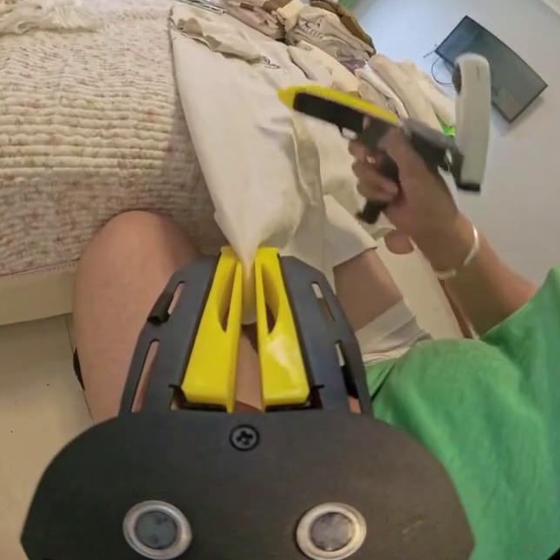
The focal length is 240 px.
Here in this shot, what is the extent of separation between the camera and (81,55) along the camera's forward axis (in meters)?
0.137

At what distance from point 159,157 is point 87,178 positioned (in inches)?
2.75

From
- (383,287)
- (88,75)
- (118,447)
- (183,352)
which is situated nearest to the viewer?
(118,447)

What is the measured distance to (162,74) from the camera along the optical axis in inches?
7.66

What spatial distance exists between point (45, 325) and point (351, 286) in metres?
0.677

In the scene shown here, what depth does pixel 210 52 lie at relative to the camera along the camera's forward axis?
0.874 ft

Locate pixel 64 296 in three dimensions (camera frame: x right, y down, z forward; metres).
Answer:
(-0.434, 0.051, 0.379)

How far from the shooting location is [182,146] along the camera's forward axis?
7.88 inches

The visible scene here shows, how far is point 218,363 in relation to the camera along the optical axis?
70mm

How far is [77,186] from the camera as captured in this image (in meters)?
0.156

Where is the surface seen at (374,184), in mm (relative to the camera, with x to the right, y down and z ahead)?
(98, -94, 228)

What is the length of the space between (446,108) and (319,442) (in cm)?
99.2

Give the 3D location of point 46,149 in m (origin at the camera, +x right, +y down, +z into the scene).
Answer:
(-0.183, -0.097, 0.117)

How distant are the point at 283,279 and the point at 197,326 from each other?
0.039 meters

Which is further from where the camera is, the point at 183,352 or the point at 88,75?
the point at 88,75

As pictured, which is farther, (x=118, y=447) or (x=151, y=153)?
(x=151, y=153)

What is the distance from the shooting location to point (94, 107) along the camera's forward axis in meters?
0.138

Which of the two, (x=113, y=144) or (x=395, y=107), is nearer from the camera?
(x=113, y=144)

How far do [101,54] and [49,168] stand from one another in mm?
182

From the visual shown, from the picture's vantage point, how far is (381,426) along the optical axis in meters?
0.054

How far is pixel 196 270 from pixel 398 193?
0.216m

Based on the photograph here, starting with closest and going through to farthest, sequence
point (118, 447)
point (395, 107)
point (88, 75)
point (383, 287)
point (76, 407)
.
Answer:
point (118, 447) < point (88, 75) < point (383, 287) < point (76, 407) < point (395, 107)

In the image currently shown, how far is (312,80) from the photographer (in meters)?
0.489
